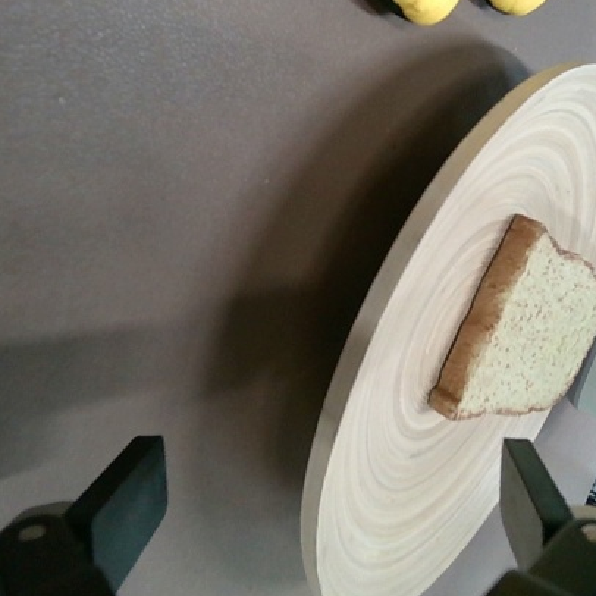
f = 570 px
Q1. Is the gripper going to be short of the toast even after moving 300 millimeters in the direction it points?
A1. No.

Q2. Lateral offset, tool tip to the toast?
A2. 99 millimeters right.

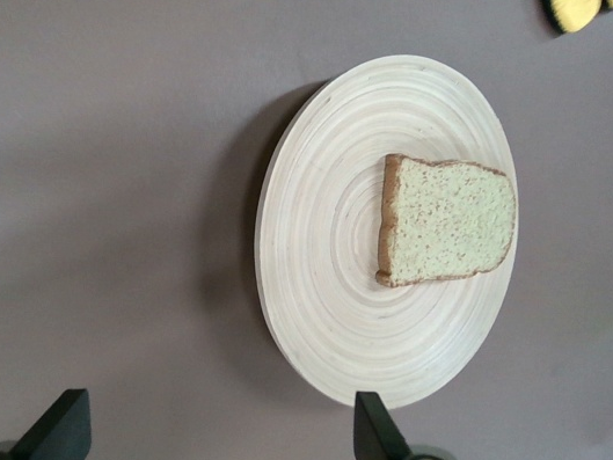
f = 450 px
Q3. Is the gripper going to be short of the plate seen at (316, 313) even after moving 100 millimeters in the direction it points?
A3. Yes.

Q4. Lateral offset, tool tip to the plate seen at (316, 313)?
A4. 65 millimeters right.

